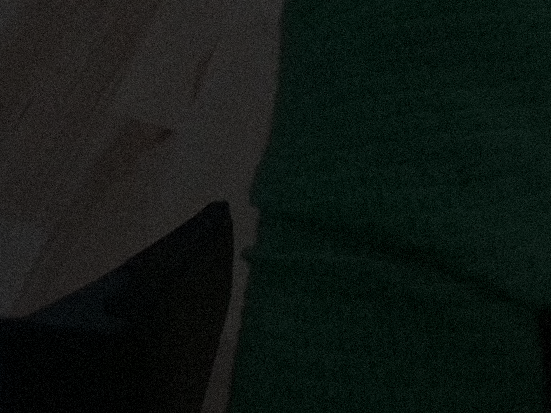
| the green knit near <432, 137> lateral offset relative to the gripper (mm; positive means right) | 8 |
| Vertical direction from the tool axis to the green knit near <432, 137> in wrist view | up |
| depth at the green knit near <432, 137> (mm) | 64 |
